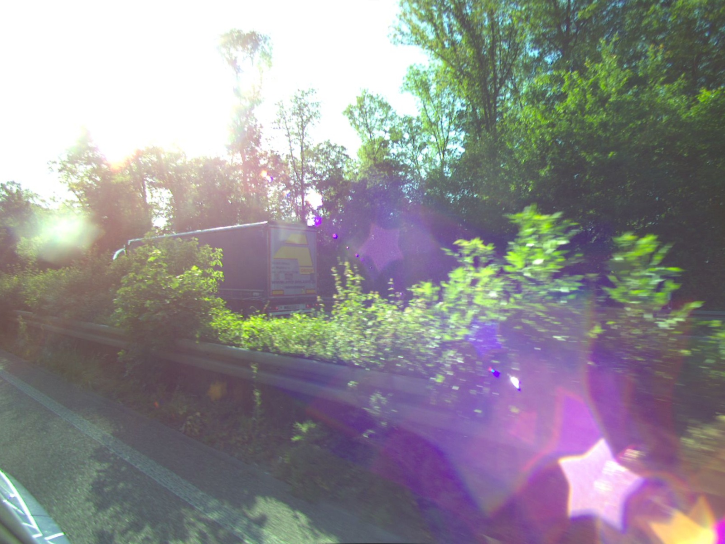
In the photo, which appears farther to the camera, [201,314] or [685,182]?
[685,182]

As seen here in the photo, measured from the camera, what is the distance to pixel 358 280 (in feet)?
14.0

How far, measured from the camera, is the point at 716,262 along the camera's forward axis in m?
15.1

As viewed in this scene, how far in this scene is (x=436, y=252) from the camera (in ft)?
75.9

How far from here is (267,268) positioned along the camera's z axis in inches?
691

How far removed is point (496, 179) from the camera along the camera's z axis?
24732mm

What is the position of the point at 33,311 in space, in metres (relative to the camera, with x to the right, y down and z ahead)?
(-7.12, 0.84, 10.03)

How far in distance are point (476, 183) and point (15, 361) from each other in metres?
19.8

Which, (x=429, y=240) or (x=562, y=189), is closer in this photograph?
(x=562, y=189)

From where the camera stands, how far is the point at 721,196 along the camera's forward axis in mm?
15264

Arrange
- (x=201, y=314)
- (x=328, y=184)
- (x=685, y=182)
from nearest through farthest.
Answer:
1. (x=201, y=314)
2. (x=685, y=182)
3. (x=328, y=184)

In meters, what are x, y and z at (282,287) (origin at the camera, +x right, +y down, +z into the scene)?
(-2.93, 0.56, 16.82)

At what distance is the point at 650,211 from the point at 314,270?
12.2 m

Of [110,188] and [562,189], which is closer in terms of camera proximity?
[562,189]

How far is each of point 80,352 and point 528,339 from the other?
38.3 feet

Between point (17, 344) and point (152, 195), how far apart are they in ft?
178

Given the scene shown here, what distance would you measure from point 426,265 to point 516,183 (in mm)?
6017

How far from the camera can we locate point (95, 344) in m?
11.8

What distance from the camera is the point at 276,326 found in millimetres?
7117

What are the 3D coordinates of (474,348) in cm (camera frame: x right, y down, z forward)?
(292, 195, 1172)

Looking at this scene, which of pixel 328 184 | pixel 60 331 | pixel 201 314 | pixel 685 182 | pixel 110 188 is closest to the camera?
pixel 201 314

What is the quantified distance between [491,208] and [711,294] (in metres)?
8.60

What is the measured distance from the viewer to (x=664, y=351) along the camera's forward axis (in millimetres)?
2248
